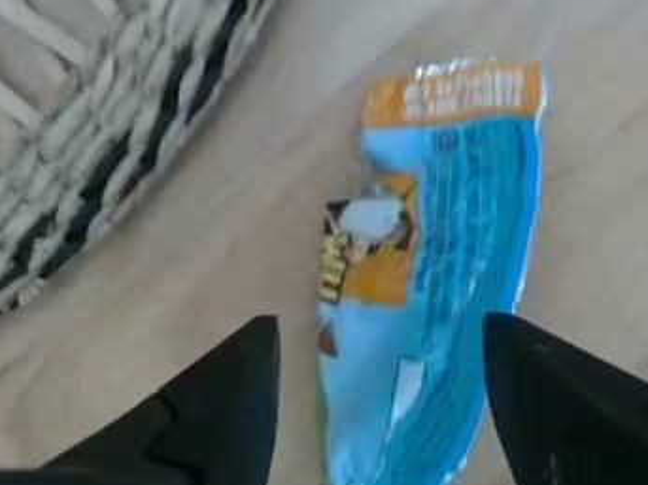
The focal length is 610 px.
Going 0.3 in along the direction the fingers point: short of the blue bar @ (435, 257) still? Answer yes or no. Yes
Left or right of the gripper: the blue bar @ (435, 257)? Looks like right.
